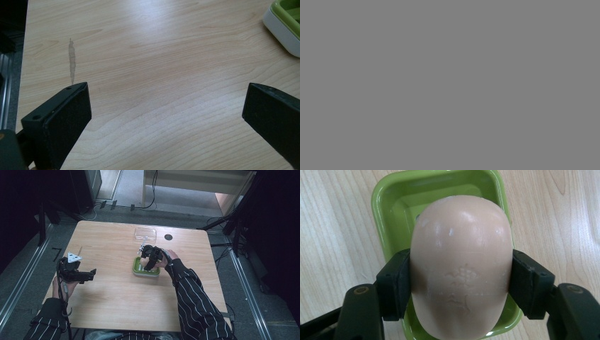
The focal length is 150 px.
Euclidean the surface at 362,245–the green soap dish at 392,202 ... 2.0 inches
Euclidean the surface at 527,213–the surface at 332,190 ... 6.9 inches
Euclidean the surface at 432,317–the surface at 395,187 ... 3.5 inches
Euclidean the surface at 503,318–the surface at 376,239 ... 4.9 inches
measured depth of the green soap dish at 392,202 ... 4.5 inches
